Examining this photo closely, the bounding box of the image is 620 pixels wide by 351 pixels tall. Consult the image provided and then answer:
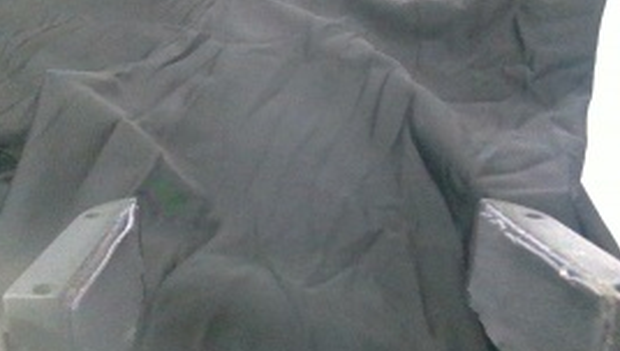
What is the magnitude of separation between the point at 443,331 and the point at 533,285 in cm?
7.3

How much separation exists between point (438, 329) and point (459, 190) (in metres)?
0.049

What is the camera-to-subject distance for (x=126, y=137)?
17.4cm

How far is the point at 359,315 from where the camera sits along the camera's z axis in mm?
153

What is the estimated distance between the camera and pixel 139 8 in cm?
26.9

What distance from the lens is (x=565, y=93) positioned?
208 millimetres

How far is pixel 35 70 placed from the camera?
0.783ft

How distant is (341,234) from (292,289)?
0.092 feet

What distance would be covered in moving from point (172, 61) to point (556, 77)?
0.165 m

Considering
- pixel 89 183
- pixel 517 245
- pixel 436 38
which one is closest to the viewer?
pixel 517 245

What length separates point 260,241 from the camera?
6.83 inches

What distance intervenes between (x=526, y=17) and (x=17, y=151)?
0.703ft

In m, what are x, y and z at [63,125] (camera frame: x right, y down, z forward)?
(-0.087, -0.018, 0.171)

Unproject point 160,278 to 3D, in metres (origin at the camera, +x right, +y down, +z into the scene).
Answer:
(-0.048, 0.033, 0.156)

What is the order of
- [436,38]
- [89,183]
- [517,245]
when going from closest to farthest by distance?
[517,245], [89,183], [436,38]

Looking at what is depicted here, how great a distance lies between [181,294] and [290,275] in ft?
0.116

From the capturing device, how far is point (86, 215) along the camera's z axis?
0.296 feet

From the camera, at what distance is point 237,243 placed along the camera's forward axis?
173mm

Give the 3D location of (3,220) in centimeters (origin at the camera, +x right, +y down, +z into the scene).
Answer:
(-10.1, 1.5, 15.5)

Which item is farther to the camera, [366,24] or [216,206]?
[366,24]

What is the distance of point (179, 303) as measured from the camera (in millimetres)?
147

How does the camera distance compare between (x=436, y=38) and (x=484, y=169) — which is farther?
(x=436, y=38)

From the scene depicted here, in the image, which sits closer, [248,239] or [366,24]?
[248,239]
